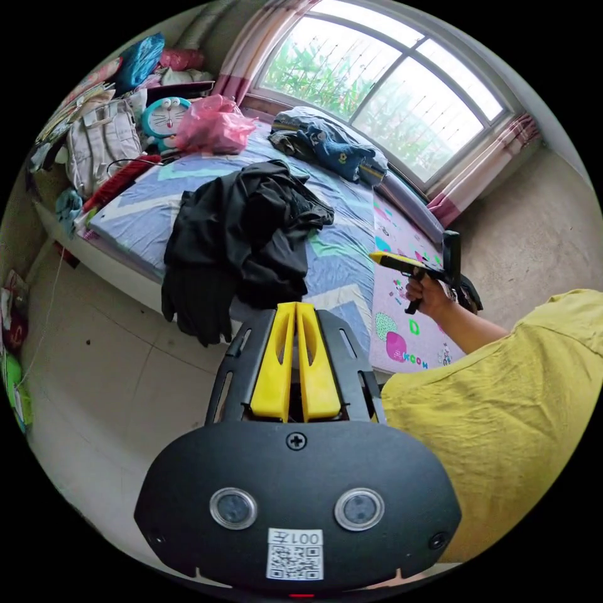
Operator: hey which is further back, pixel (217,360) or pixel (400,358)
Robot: Pixel (217,360)
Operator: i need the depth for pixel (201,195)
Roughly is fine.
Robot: 44 cm
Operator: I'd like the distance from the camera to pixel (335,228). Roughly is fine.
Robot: 79 cm
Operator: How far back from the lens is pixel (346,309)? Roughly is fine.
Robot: 60 cm
